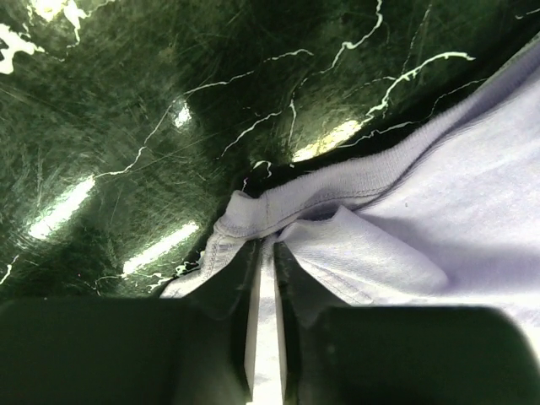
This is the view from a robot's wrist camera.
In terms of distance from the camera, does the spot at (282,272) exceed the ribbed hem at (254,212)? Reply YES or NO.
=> NO.
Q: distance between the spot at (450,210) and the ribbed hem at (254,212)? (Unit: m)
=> 0.085 m.
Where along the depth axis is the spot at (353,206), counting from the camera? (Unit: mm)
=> 132 mm.
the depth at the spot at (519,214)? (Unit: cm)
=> 14.4 cm.
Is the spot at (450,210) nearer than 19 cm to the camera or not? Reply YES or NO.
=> YES.
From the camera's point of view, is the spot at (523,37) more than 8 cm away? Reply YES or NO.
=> YES.
